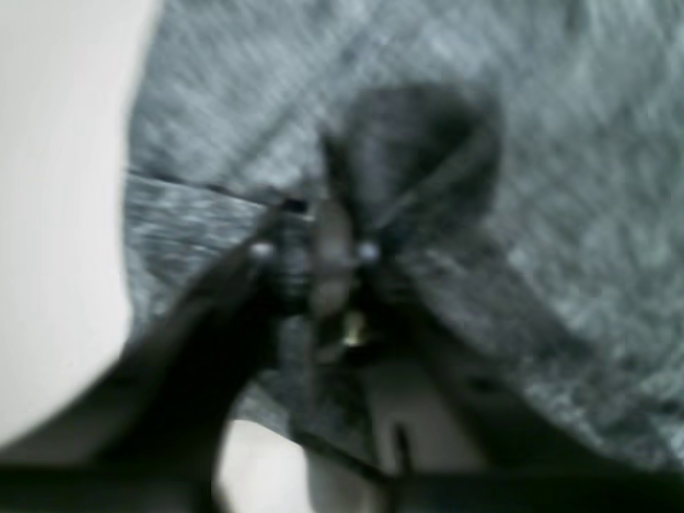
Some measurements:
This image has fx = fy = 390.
- I want the one farther from the camera, pixel (60, 340) or pixel (114, 65).
- pixel (60, 340)
- I need to know: is pixel (98, 124) over 32cm from the camera? (Y/N)
- N
- What's the distance from my viewpoint to pixel (30, 146)? Give it in cm.
- 20.4cm
- Say the depth of pixel (59, 251). Give it in cm.
- 20.2cm
